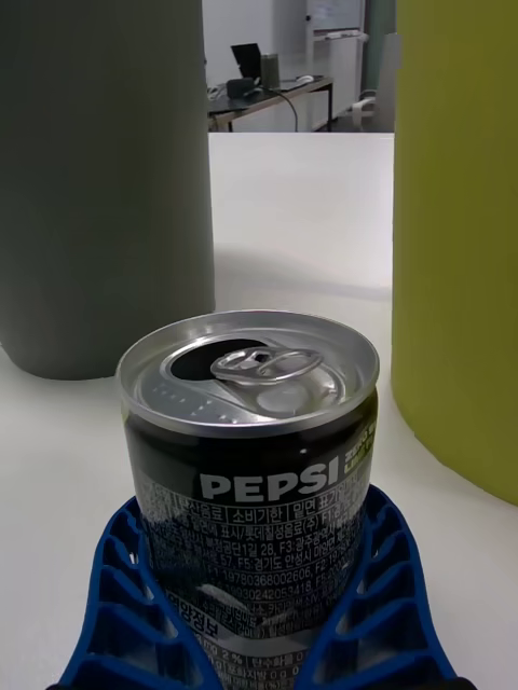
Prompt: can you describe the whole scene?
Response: a dark pepsi can with a silver top sits between the blue fingers of a gripper on a white surface. a big dark gray container stands on the left and a yellow-green one on the right. in the background there's a desk with some dark equipment and cables on it.

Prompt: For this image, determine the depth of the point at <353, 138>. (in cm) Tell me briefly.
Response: Roughly 78.2 cm from the viewpoint.

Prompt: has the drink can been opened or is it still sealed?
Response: it's been opened.

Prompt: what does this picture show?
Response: a blue gripper is around an opened black pepsi can on a white table, with a gray container and a yellow-green one on either side.

